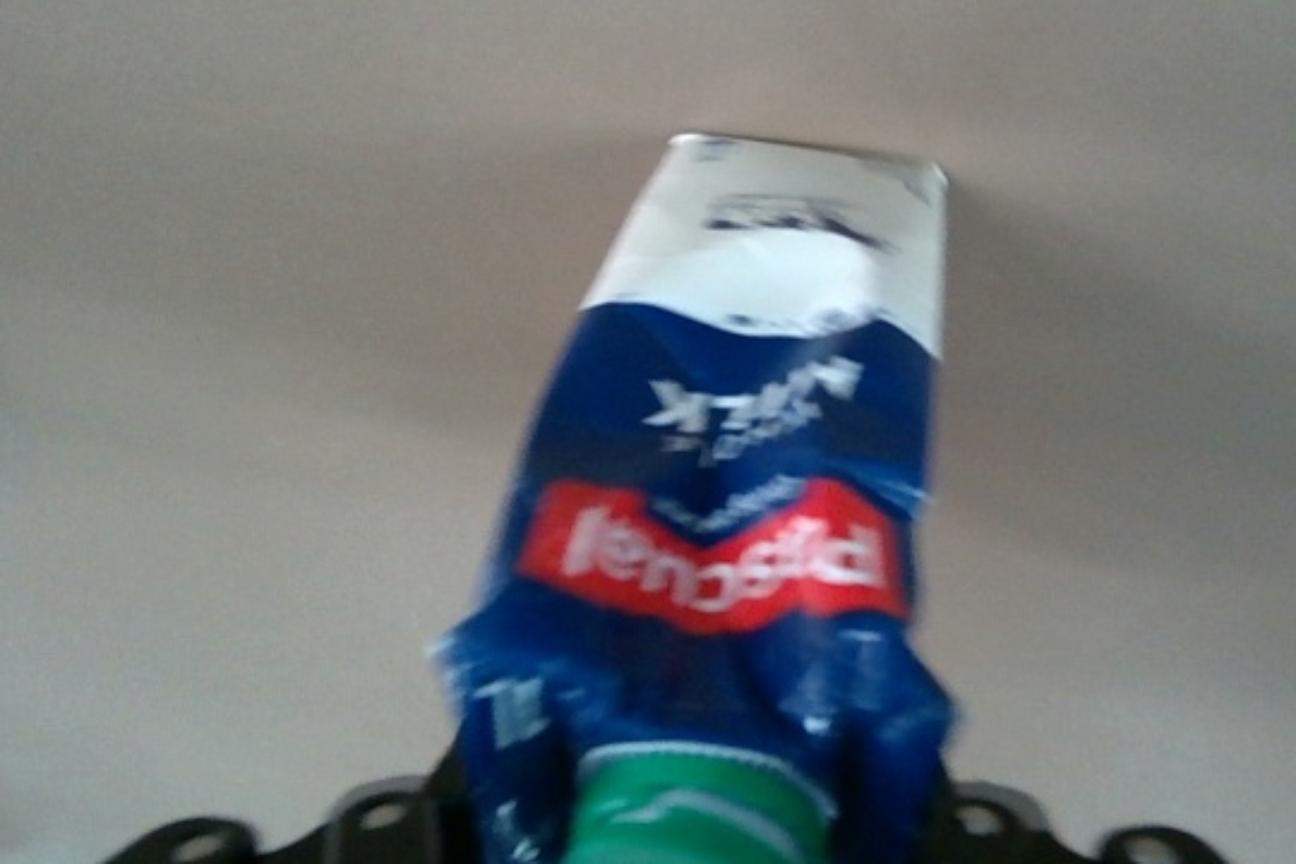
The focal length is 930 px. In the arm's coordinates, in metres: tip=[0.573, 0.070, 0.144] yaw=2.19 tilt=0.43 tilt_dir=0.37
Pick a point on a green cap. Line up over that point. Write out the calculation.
Green cap: at (699, 860)
Going straight down, the gripper lands at: (786, 352)
Offset right in the picture ≈ 0.008 m, after correcting for the viewing angle (in raw pixels, the point is left of the landing spot)
Offset up in the picture ≈ 0.039 m, after correcting for the viewing angle (in raw pixels, the point is below the landing spot)
Picture right, in the arm's axes = (cos(yaw), sin(yaw)) = (cos(2.19), sin(2.19)) = (-0.580, 0.814)
Picture up, in the arm's axes = (-sin(yaw), cos(yaw)) = (-0.814, -0.580)
Move = offset right * picture right + offset up * picture up = 0.008 * (-0.580, 0.814) + 0.039 * (-0.814, -0.580) = (-0.036, -0.016) m
Goal = tip + move = (0.573, 0.070) + (-0.036, -0.016) = (0.537, 0.054) m
Length of the move = sqrt((-0.036)^2 + (-0.016)^2) = 0.039 m
Already lined up (within 0.02 m)? 0.039 >= 0.02, so no
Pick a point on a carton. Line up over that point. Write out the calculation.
Carton: at (747, 514)
Going straight down, the gripper lands at: (786, 352)
Offset right in the picture ≈ 0.008 m, after correcting for the viewing angle (in raw pixels, the point is left of the landing spot)
Offset up in the picture ≈ 0.051 m, after correcting for the viewing angle (in raw pixels, the point is below the landing spot)
Picture right, in the arm's axes = (cos(yaw), sin(yaw)) = (cos(2.19), sin(2.19)) = (-0.580, 0.814)
Picture up, in the arm's axes = (-sin(yaw), cos(yaw)) = (-0.814, -0.580)
Move = offset right * picture right + offset up * picture up = 0.008 * (-0.580, 0.814) + 0.051 * (-0.814, -0.580) = (-0.046, -0.023) m
Goal = tip + move = (0.573, 0.070) + (-0.046, -0.023) = (0.527, 0.047) m
Length of the move = sqrt((-0.046)^2 + (-0.023)^2) = 0.051 m
Already lined up (within 0.02 m)? 0.051 >= 0.02, so no
